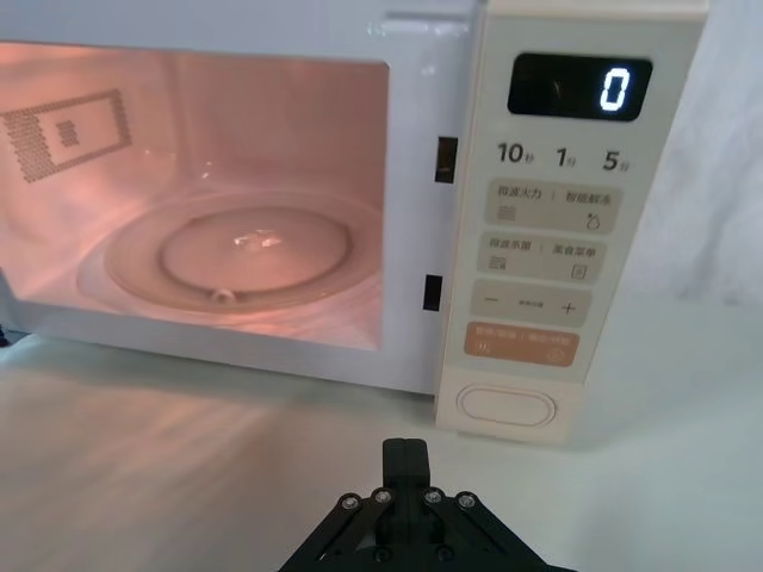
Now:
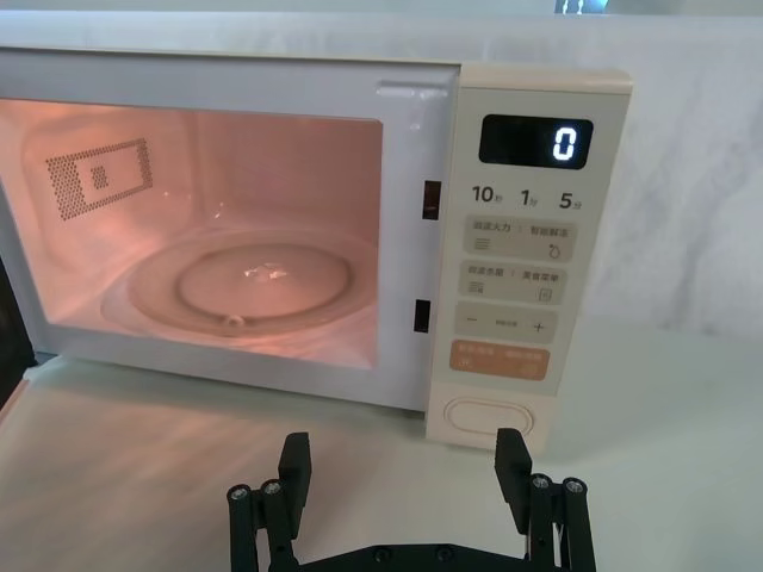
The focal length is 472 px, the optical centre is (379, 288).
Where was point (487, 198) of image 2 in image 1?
[515, 158]
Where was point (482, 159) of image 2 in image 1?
[511, 109]
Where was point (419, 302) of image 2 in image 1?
[429, 277]
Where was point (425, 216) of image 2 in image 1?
[437, 178]
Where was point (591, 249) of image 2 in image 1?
[637, 219]
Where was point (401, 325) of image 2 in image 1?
[408, 303]
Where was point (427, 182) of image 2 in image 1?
[441, 139]
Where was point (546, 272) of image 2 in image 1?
[581, 245]
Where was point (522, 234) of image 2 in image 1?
[556, 201]
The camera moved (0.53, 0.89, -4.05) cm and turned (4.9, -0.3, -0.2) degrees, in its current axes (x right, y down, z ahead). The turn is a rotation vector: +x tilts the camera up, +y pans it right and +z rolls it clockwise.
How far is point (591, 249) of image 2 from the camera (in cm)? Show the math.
In image 1: (637, 219)
Lens distortion: small
With the camera's turn undone = (637, 219) rotated by (-4.9, 0.3, 0.2) degrees = (638, 261)
Parallax in x = 638 - 591 = 47 px
Pixels from centre = 638 - 379 = 259 px
Depth = (focal length * move right - pixels from centre * move ahead) / parallax = (472 * 0.53 - 259 * (-4.05)) / 47 = (250.16 - (-1048.95)) / 47 = 1299.11 / 47 = 27.6 cm
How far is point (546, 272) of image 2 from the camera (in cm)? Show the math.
In image 1: (581, 245)
Lens distortion: small
With the camera's turn undone = (581, 245) rotated by (-4.9, 0.3, 0.2) degrees = (583, 286)
Parallax in x = 583 - 546 = 37 px
Pixels from centre = 583 - 379 = 204 px
Depth = (focal length * move right - pixels from centre * move ahead) / parallax = (472 * 0.53 - 204 * (-4.05)) / 37 = (250.16 - (-826.2)) / 37 = 1076.36 / 37 = 29.1 cm
